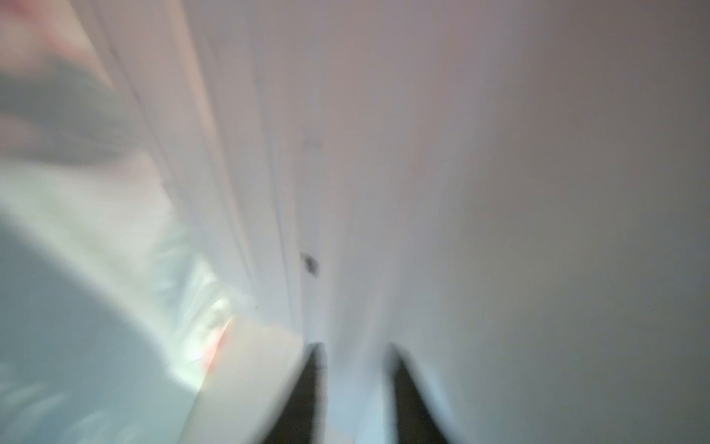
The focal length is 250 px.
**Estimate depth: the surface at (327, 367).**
19.3 centimetres.

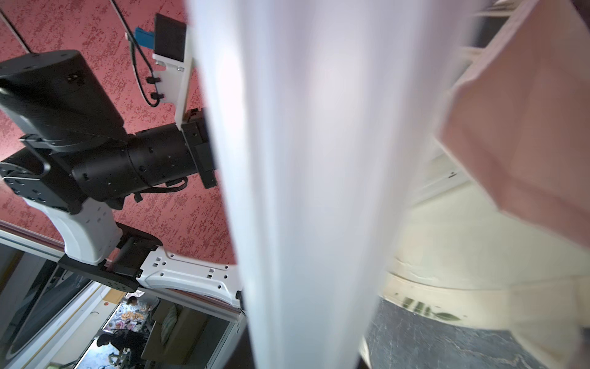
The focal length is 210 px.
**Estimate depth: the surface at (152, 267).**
38.5 centimetres.

